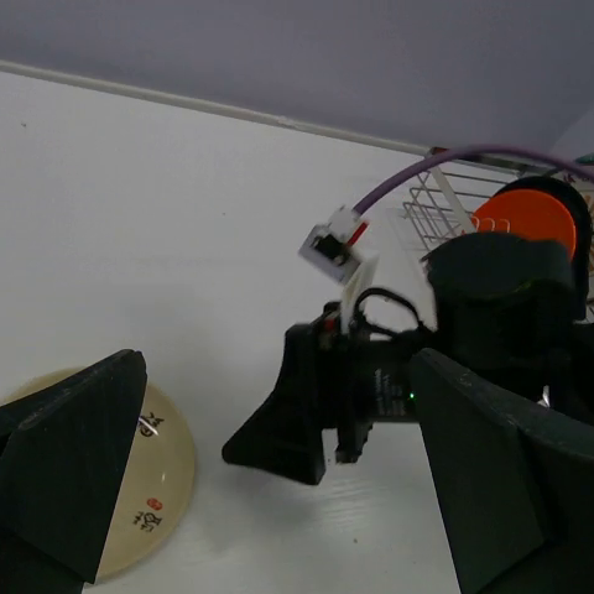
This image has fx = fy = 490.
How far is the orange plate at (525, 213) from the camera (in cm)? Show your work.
Real span ≈ 12.3 cm
Edge pixels: (484, 203), (576, 231)
Apparent span = √((576 − 484)² + (231 − 203)²) = 96 px
Depth = focal length × real span / apparent span = 490 × 12.3 / 96 = 62.8 cm
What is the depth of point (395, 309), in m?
0.58
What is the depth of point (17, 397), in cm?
35.6
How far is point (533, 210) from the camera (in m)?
0.61
